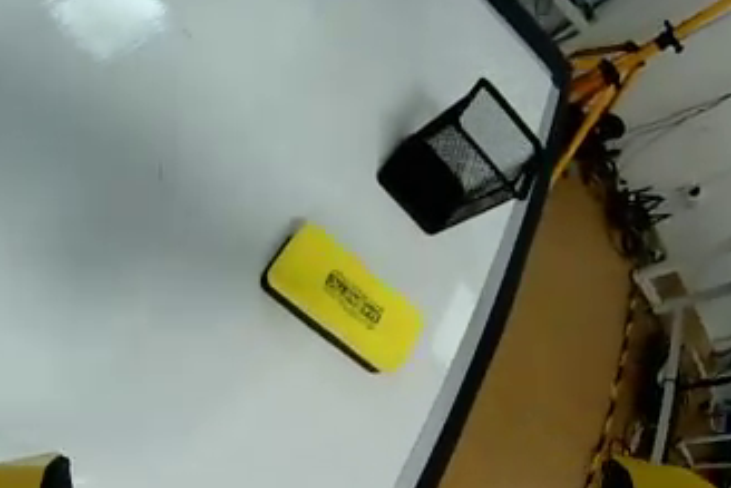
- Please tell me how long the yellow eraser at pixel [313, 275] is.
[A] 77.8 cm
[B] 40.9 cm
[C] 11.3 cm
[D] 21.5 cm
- C
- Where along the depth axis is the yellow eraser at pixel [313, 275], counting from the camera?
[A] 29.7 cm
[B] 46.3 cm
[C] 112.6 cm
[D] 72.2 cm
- A
